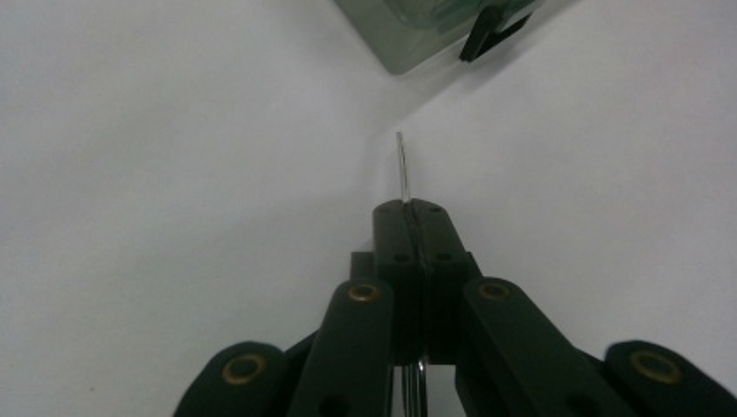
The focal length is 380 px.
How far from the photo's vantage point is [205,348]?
10.9 centimetres

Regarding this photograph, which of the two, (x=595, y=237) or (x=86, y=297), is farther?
(x=595, y=237)

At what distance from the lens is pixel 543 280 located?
0.413 feet

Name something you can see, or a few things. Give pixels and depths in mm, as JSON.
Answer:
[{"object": "box", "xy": [418, 26], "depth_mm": 98}]

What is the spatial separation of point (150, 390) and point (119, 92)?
0.089 metres

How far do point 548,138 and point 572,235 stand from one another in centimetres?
3.5

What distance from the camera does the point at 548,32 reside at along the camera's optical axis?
141 millimetres

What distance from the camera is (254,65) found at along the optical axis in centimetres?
12.4

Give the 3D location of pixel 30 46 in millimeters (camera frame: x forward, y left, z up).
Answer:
(115, 103, 50)

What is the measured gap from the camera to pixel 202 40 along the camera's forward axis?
122mm

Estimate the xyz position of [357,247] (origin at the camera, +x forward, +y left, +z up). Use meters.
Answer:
(0.119, 0.003, -0.013)

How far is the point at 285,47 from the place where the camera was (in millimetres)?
126

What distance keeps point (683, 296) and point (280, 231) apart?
142 mm

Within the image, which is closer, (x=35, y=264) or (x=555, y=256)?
(x=35, y=264)

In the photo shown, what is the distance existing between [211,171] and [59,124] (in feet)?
0.153

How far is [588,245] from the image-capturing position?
0.427 feet

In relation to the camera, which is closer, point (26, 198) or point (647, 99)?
point (26, 198)

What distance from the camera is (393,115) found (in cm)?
12.7
